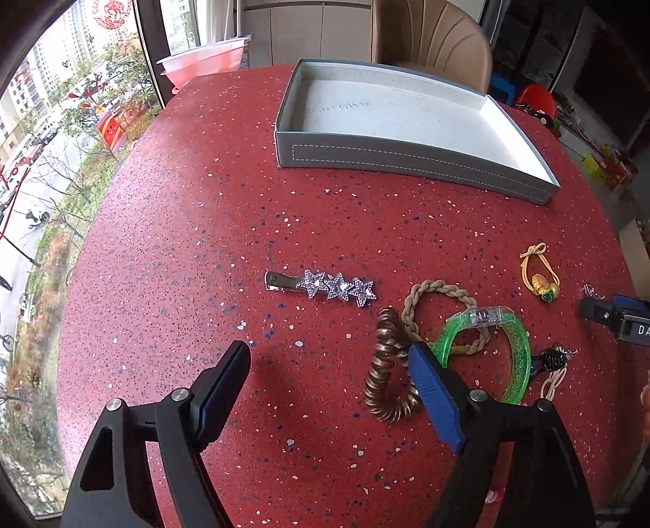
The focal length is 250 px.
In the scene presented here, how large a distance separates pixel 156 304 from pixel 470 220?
23.8 cm

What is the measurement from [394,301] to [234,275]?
98 mm

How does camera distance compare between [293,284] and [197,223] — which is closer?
[293,284]

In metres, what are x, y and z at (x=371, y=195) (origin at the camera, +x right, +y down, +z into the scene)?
(0.032, -0.062, 0.178)

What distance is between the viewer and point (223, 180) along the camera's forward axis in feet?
0.59

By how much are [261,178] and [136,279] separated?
12.1 centimetres

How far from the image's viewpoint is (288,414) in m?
0.12

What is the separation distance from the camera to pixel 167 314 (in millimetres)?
132

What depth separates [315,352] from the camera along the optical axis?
130 millimetres

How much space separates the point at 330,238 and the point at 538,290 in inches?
6.62

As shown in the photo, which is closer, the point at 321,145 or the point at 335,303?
the point at 335,303

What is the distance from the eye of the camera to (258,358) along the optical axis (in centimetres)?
12.7

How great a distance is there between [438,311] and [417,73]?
1.080 feet

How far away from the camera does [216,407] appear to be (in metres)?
0.07

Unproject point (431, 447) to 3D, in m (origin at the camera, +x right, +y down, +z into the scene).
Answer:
(0.058, 0.096, 0.109)

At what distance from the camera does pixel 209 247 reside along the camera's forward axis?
15.3 cm

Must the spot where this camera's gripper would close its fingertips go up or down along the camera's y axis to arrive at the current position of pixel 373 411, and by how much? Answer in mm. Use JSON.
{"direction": "down", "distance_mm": 33}

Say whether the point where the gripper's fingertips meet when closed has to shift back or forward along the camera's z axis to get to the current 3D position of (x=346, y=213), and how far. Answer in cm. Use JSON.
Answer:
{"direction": "forward", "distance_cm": 3.9}

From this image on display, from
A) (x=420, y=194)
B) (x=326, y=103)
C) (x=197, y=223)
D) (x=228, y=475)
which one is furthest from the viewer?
(x=326, y=103)

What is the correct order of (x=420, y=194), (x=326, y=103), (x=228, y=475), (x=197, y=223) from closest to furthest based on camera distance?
(x=228, y=475), (x=197, y=223), (x=420, y=194), (x=326, y=103)

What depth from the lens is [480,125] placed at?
253 mm

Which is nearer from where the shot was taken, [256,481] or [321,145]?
[256,481]

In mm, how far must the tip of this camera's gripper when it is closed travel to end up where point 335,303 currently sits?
24

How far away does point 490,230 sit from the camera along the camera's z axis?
174 mm

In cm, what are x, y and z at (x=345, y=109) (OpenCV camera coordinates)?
(1.9, -18.3, 22.7)

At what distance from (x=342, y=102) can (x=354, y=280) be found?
0.22m

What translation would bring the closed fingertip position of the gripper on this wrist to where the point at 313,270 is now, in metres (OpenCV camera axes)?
(-0.009, -0.039, 0.019)
